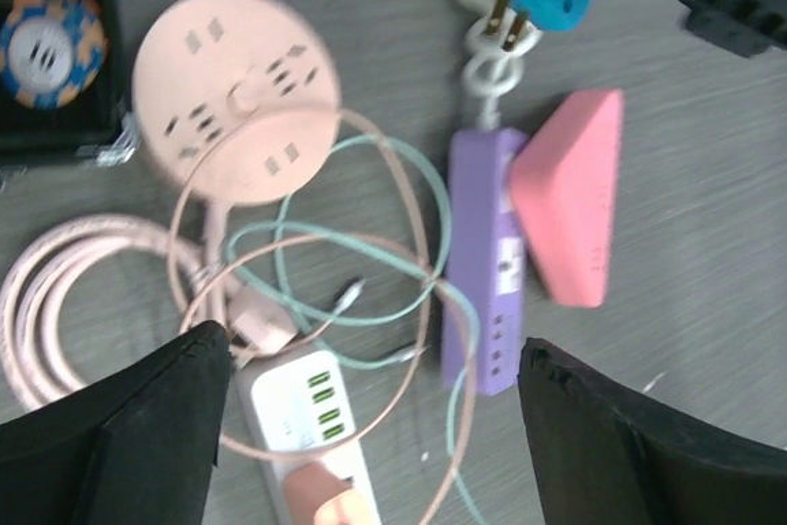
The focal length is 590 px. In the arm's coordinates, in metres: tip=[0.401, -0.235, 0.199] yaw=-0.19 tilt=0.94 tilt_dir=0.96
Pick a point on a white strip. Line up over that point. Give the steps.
White strip: pixel (308, 404)
Going straight down, the gripper lands at: (215, 299)
Gap right in the image ≈ 0.046 m
Gap up in the image ≈ -0.056 m
Image right, in the arm's axes = (cos(yaw), sin(yaw)) = (cos(-0.19), sin(-0.19)) = (0.982, -0.189)
Image up, in the arm's axes = (-sin(yaw), cos(yaw)) = (0.189, 0.982)
Move = gap right × image right + gap up × image up = 0.046 × (0.982, -0.189) + (-0.056) × (0.189, 0.982) = (0.035, -0.064) m
Goal = tip + move = (0.401, -0.235) + (0.035, -0.064) = (0.436, -0.299) m
Distance to move = √(0.035² + (-0.064)²) = 0.073 m
Lined up to begin with (within 0.02 m)? 0.073 ≥ 0.02, so no
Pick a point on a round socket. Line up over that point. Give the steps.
Round socket: pixel (235, 97)
Going straight down, the gripper lands at: (215, 299)
Gap right in the image ≈ 0.007 m
Gap up in the image ≈ 0.097 m
Image right, in the arm's axes = (cos(yaw), sin(yaw)) = (cos(-0.19), sin(-0.19)) = (0.982, -0.189)
Image up, in the arm's axes = (-sin(yaw), cos(yaw)) = (0.189, 0.982)
Move = gap right × image right + gap up × image up = 0.007 × (0.982, -0.189) + 0.097 × (0.189, 0.982) = (0.025, 0.094) m
Goal = tip + move = (0.401, -0.235) + (0.025, 0.094) = (0.426, -0.141) m
Distance to move = √(0.025² + 0.094²) = 0.097 m
Lined up to begin with (within 0.02 m)? 0.097 ≥ 0.02, so no
